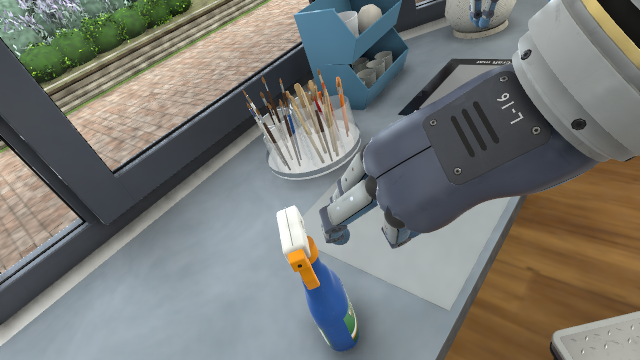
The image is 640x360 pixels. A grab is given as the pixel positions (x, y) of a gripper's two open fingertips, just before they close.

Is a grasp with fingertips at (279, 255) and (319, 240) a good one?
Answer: Yes

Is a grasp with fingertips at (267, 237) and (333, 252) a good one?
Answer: Yes

